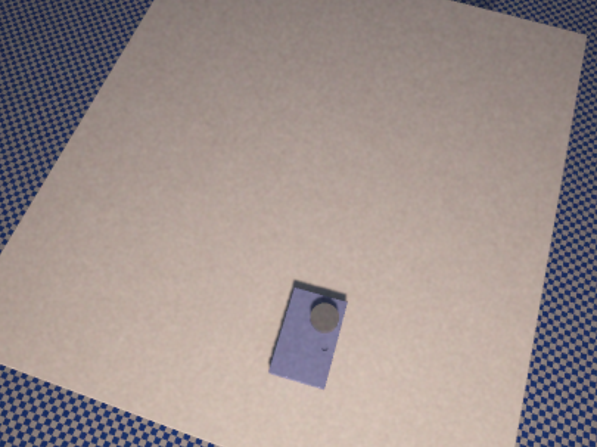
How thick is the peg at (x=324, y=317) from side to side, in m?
Around 0.04 metres
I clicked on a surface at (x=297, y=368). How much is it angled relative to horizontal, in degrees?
Around 0 degrees
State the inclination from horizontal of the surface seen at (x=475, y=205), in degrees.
Around 0 degrees
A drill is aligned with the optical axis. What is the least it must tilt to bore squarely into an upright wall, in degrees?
Around 66 degrees
